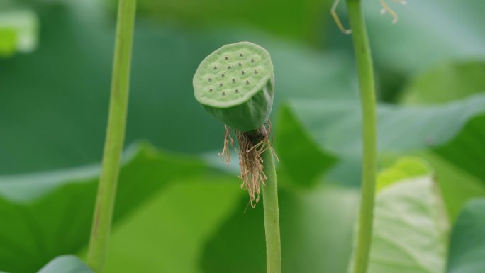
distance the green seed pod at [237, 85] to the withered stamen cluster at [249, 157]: 7.5 cm.
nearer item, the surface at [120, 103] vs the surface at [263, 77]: The surface at [263, 77].
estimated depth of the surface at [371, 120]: 106.3 cm.
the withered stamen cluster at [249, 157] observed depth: 94.5 cm.
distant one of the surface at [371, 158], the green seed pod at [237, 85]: The surface at [371, 158].
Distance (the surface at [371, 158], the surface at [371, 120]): 3.5 cm.
